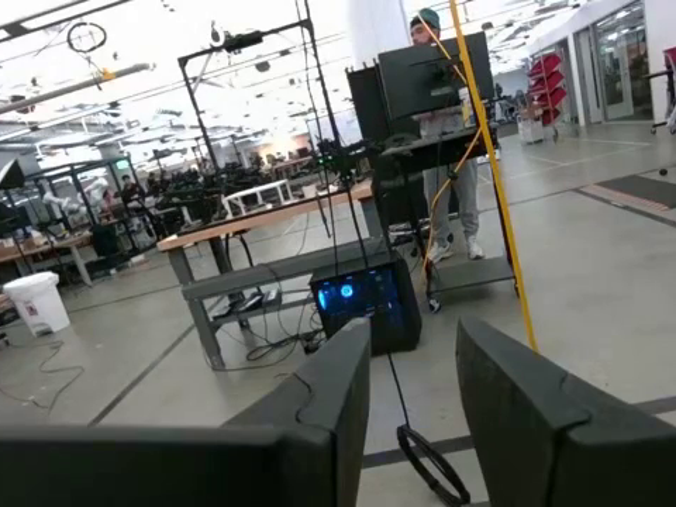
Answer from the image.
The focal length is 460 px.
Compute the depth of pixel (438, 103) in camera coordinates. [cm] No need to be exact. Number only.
243
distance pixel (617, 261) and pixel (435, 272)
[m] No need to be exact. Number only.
1.06
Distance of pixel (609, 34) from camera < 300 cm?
No
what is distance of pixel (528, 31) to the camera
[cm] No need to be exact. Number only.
557
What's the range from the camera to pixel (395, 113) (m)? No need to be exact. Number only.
2.42
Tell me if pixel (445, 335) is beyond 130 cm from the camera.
Yes
